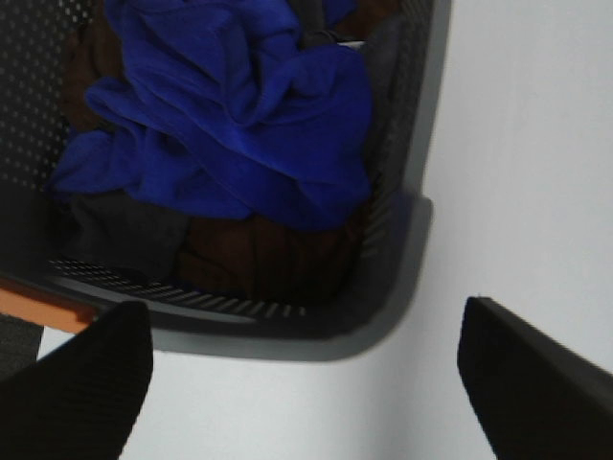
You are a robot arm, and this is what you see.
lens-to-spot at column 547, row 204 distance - 41 centimeters
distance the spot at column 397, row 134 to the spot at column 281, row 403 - 23 centimeters
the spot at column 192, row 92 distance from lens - 33 centimeters
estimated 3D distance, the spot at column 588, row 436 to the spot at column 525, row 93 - 41 centimeters
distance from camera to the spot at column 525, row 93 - 43 centimeters
